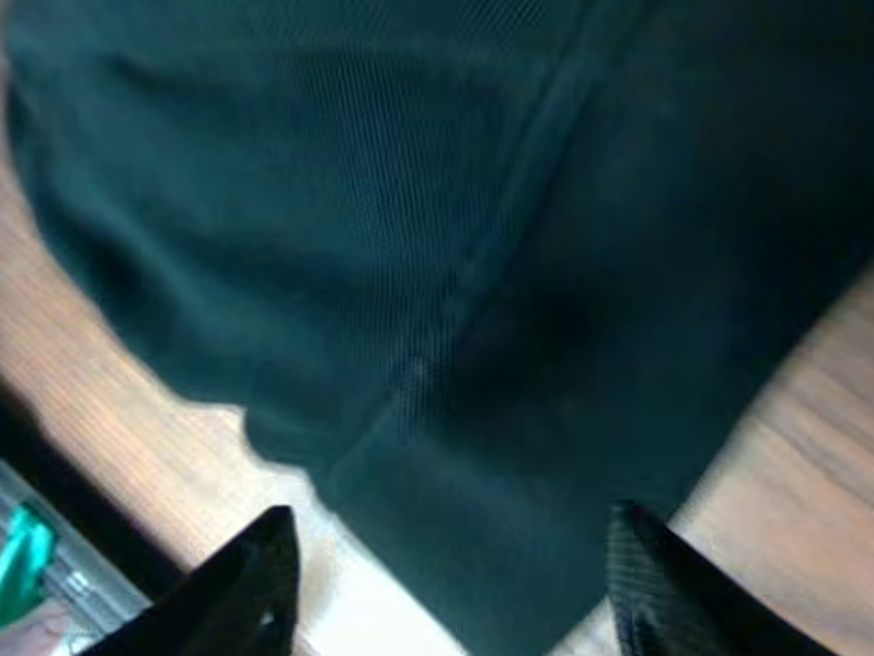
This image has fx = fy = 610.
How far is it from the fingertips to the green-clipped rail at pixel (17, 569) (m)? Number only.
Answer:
0.289
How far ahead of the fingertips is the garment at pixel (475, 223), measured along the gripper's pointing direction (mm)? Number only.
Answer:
87
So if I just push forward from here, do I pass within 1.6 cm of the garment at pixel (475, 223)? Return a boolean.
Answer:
False
